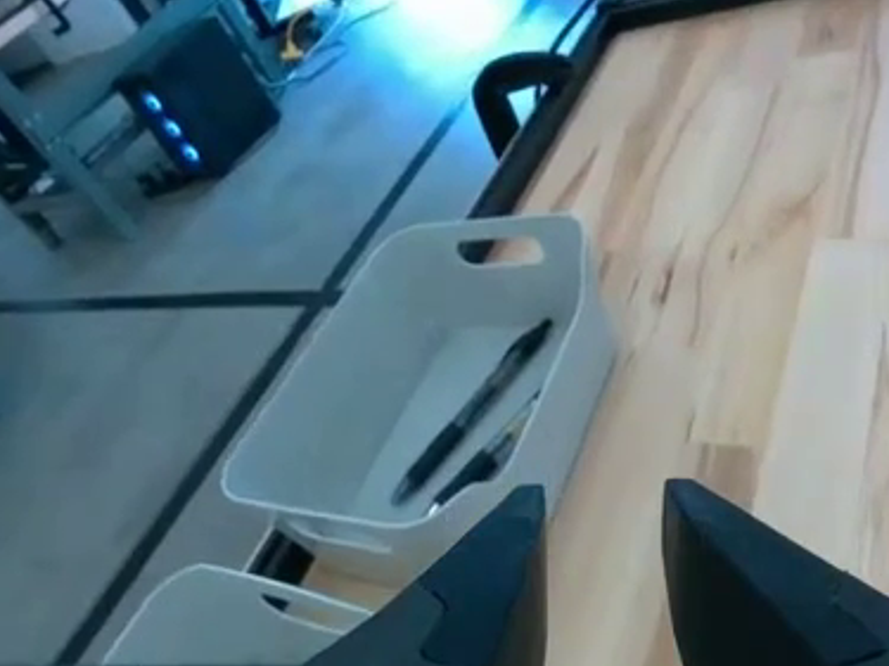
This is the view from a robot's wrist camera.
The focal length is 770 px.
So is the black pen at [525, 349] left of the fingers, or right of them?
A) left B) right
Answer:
A
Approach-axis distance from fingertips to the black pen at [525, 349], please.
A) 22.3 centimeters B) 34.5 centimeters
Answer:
B
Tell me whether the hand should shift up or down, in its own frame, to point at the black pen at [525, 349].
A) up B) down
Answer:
B
